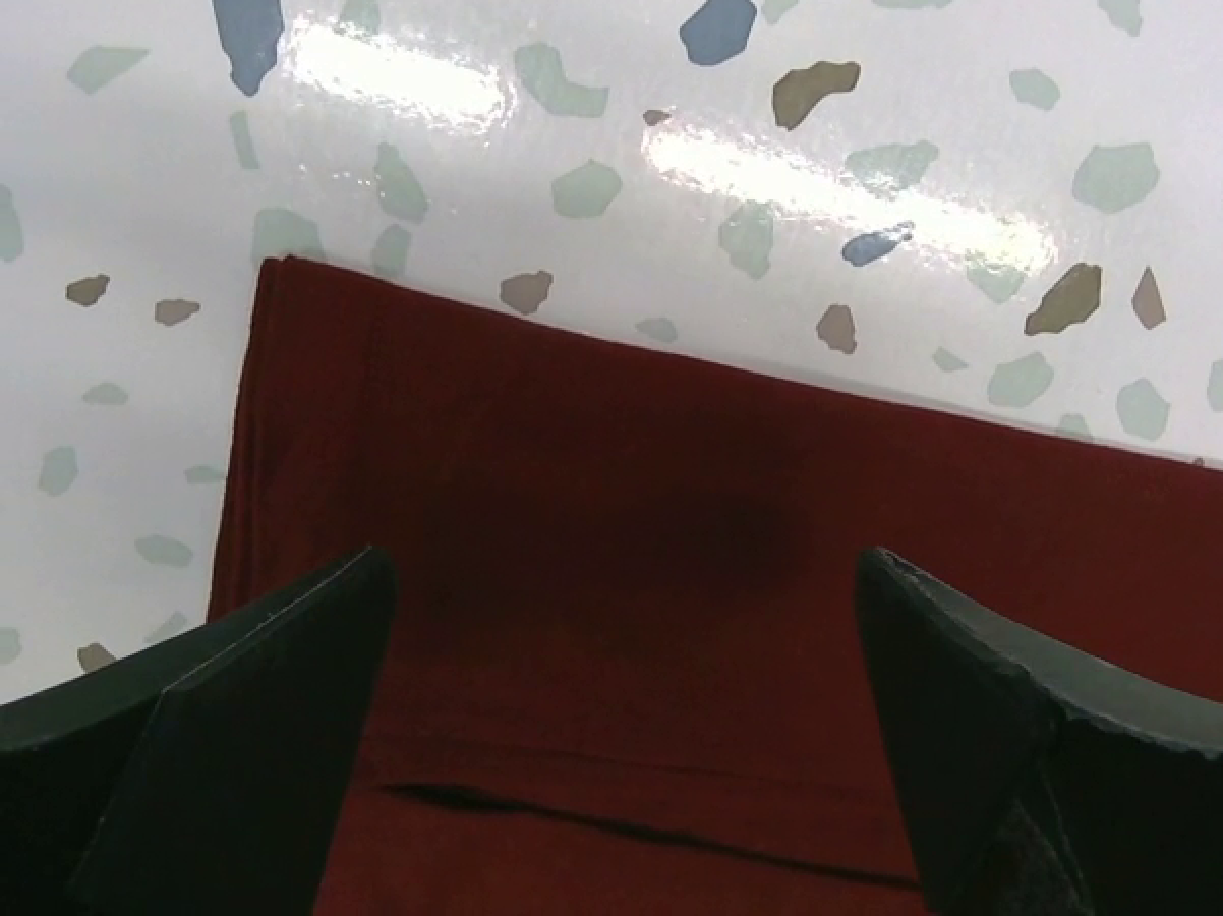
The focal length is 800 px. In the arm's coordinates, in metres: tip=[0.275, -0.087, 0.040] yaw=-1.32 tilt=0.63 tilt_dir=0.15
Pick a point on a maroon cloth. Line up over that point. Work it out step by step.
Maroon cloth: at (625, 530)
Going straight down, the gripper lands at: (616, 518)
Offset right in the picture ≈ 0.002 m
Offset up in the picture ≈ -0.003 m
Picture right, in the arm's axes = (cos(yaw), sin(yaw)) = (cos(-1.32), sin(-1.32)) = (0.248, -0.969)
Picture up, in the arm's axes = (-sin(yaw), cos(yaw)) = (0.969, 0.248)
Move = offset right · picture right + offset up · picture up = 0.002 · (0.248, -0.969) + (-0.003) · (0.969, 0.248) = (-0.002, -0.003) m
New position = tip + move = (0.275, -0.087) + (-0.002, -0.003) = (0.273, -0.090) m
Length of the move = √((-0.002)² + (-0.003)²) = 0.004 m
Lined up before moving (within 0.02 m)? 0.004 < 0.02, so yes
